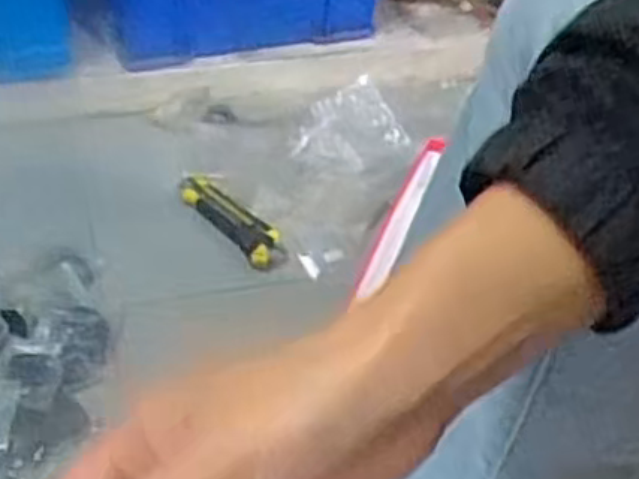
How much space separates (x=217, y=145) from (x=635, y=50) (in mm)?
704

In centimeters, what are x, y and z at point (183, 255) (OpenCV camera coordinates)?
(-12.1, 1.4, 86.1)

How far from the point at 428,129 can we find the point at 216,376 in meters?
0.80

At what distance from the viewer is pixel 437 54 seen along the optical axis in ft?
3.67

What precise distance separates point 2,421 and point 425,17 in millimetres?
690

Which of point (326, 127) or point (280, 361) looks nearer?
point (280, 361)

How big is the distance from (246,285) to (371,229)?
139mm

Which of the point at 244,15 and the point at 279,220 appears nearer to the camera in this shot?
the point at 279,220

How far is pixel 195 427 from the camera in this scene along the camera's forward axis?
27.2cm

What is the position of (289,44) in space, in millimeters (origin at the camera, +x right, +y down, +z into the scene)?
(-33, -213, 1063)

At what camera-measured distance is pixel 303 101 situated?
3.389 ft

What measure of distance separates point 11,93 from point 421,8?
1.571ft

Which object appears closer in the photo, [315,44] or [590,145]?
[590,145]

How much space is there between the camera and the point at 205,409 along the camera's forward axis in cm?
27.4

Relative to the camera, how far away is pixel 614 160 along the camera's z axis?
0.29 meters

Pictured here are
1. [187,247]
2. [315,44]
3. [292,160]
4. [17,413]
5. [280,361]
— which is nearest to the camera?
[280,361]

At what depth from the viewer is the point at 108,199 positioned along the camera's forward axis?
896mm

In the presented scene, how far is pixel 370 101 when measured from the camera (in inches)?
40.53

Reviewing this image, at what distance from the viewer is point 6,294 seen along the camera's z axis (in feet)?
2.68

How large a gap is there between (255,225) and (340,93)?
0.19 metres

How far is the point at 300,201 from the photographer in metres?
0.94

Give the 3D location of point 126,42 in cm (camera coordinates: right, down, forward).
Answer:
(-20.4, -20.8, 101.4)

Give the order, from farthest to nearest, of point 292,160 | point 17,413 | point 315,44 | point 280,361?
point 315,44 > point 292,160 > point 17,413 > point 280,361
